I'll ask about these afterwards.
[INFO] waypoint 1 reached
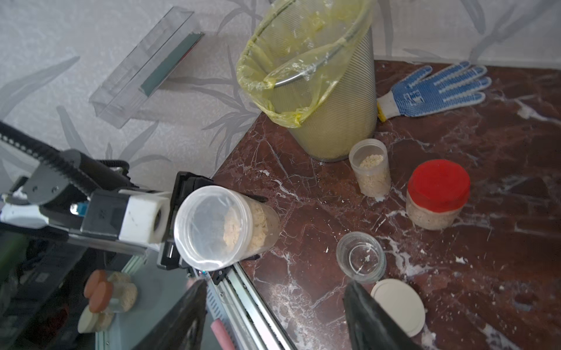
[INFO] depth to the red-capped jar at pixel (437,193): 28 cm.
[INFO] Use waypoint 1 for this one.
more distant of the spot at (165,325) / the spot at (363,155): The spot at (363,155).
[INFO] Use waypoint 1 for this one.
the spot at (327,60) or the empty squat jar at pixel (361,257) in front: The spot at (327,60).
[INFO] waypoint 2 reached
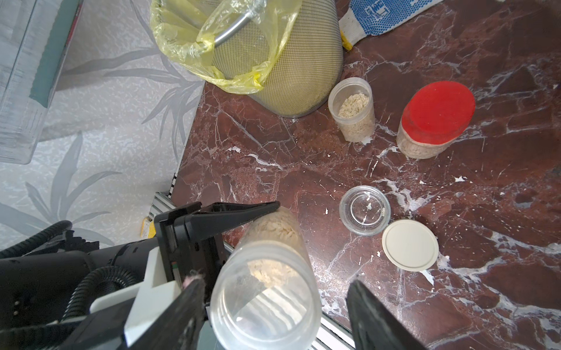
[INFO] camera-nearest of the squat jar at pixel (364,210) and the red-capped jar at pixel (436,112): The red-capped jar.
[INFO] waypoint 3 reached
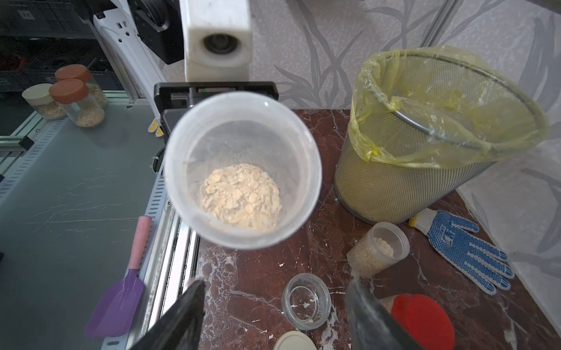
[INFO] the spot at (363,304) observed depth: 8 cm.
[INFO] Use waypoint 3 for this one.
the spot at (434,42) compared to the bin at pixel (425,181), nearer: The bin at pixel (425,181).
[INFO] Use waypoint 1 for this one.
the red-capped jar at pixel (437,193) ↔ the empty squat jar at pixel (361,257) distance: 19 cm.
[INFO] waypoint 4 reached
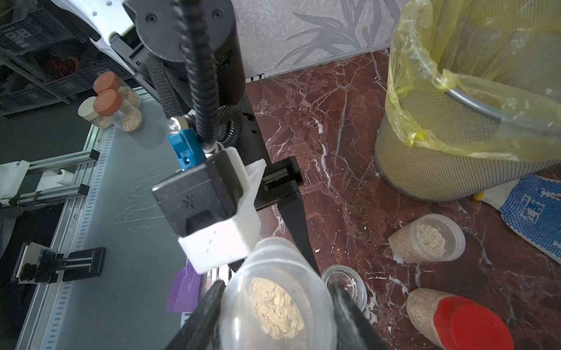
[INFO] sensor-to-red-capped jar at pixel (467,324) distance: 25 cm.
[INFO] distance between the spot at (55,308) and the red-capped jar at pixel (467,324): 88 cm.
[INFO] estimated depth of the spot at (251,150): 18 cm.
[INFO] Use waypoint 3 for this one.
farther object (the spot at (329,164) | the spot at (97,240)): The spot at (329,164).
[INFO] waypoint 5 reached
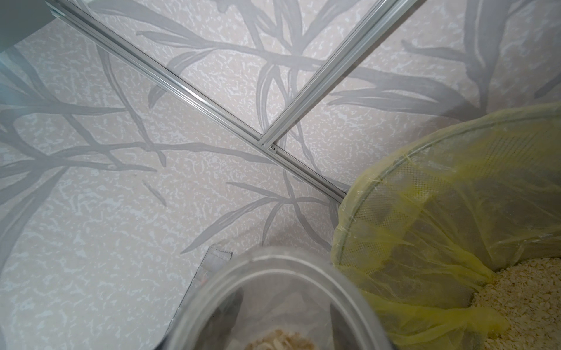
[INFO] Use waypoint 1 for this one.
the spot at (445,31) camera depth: 47 cm.
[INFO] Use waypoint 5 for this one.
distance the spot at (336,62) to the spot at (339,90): 8 cm.
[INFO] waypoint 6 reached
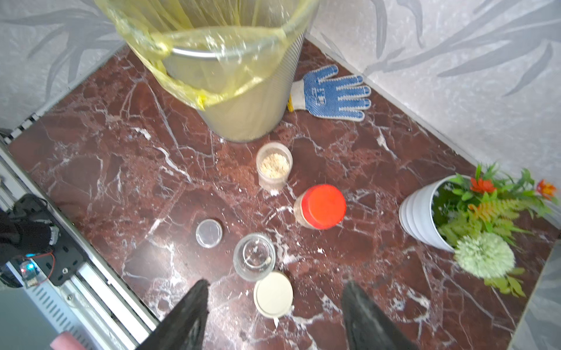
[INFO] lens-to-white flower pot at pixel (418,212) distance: 37 cm.
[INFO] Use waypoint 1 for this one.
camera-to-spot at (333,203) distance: 49 cm.
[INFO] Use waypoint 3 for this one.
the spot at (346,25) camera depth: 63 cm.
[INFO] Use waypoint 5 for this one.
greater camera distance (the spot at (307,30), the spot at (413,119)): The spot at (413,119).
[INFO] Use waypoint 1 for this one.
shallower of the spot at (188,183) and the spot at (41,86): The spot at (188,183).
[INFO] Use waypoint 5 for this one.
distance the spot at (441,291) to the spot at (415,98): 30 cm.
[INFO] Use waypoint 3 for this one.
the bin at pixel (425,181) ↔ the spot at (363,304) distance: 35 cm.
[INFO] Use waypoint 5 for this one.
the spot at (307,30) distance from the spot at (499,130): 29 cm.
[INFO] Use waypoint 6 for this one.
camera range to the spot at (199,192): 45 cm.
